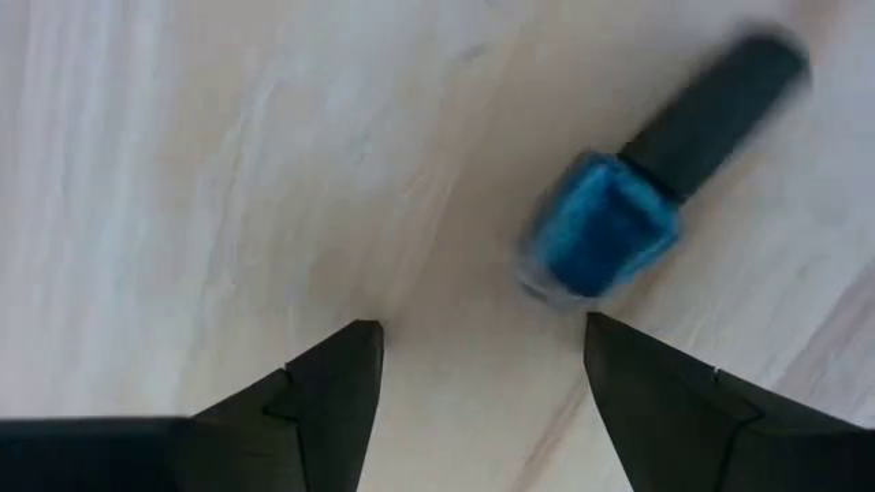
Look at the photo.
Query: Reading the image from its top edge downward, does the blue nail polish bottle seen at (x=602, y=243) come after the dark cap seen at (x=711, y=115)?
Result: yes
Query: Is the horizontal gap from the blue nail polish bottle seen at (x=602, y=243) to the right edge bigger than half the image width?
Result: no
